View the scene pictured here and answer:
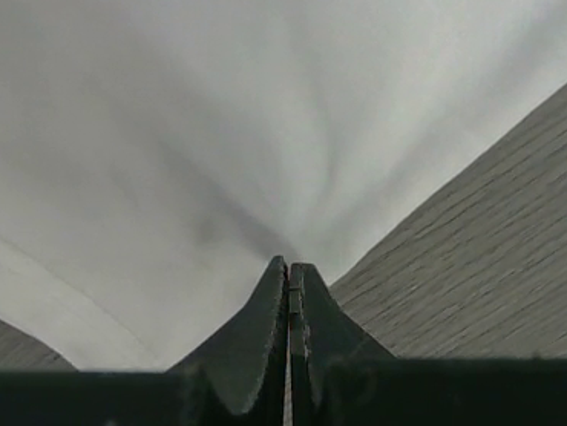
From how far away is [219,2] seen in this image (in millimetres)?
121

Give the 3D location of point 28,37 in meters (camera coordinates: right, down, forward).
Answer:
(-0.053, -0.037, 0.126)

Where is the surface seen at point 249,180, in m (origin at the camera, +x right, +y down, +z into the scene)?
(-0.008, -0.008, 0.145)

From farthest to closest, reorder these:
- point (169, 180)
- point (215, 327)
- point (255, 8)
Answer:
point (215, 327) > point (169, 180) > point (255, 8)

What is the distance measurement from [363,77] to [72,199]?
7.6 cm

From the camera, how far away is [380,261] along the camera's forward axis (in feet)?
0.525

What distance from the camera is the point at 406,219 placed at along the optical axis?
15.3cm

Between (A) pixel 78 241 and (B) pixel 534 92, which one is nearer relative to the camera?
(B) pixel 534 92

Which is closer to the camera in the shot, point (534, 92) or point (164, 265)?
point (534, 92)

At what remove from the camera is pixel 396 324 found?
0.172m

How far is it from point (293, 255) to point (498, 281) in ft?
0.187

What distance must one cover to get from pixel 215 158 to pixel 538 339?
10.9 cm

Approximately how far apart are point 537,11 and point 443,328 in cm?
9.1

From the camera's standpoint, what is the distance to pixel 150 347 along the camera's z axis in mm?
176

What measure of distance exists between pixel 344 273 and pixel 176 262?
4.4cm

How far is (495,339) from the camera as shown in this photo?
0.174 meters

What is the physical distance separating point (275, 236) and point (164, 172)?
32 mm

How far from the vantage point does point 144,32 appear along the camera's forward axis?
4.93 inches

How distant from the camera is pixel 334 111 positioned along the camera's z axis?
135 millimetres

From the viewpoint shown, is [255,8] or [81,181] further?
[81,181]

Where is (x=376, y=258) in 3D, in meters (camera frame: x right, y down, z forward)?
(0.025, 0.012, 0.159)

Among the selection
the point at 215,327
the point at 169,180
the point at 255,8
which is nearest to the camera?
the point at 255,8

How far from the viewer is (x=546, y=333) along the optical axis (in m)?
0.173
